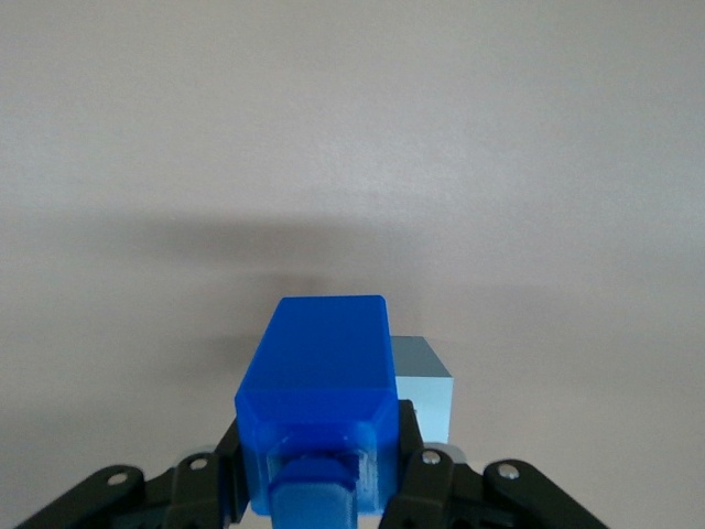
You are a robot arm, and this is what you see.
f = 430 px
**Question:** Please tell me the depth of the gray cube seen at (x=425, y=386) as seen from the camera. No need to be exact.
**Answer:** 252 millimetres

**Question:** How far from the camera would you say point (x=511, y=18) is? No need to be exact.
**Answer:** 301 millimetres

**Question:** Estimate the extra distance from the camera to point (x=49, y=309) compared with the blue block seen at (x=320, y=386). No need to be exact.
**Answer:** 186 millimetres

